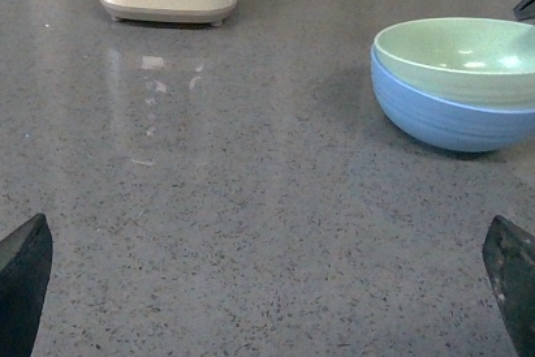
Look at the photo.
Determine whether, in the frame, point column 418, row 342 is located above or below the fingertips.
Below
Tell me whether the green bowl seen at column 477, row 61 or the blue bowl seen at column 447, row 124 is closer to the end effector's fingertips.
The blue bowl
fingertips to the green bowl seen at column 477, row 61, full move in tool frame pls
20.5 cm to the right / 9.6 cm down / 31.2 cm forward
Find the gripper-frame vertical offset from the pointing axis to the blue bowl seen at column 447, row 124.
10.4 cm down
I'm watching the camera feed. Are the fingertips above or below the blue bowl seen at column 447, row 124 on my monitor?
Below
